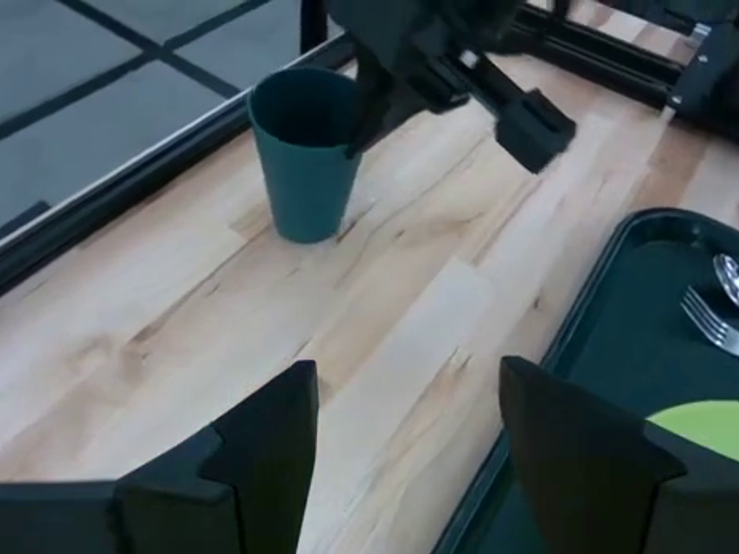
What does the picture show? A black robot gripper is at a teal cup on a wooden table, with a dark green tray holding a fork, a spoon and a lime-green item at the right, seen from between another gripper's dark fingers.
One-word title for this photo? Robotics
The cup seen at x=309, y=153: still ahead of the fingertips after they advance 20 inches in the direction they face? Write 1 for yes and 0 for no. 0
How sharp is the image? It is slightly soft and low in resolution, but the main objects are clear.
